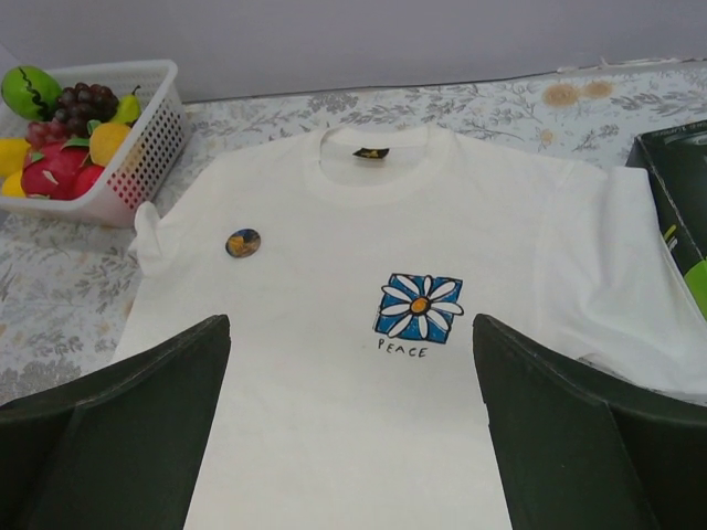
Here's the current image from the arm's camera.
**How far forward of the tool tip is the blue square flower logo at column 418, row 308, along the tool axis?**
around 16.7 cm

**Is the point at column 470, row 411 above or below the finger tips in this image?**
below

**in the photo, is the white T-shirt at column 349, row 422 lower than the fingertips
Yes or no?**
yes

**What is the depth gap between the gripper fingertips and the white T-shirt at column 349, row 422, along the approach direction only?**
around 6.7 cm

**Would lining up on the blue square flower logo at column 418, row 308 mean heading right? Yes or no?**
yes

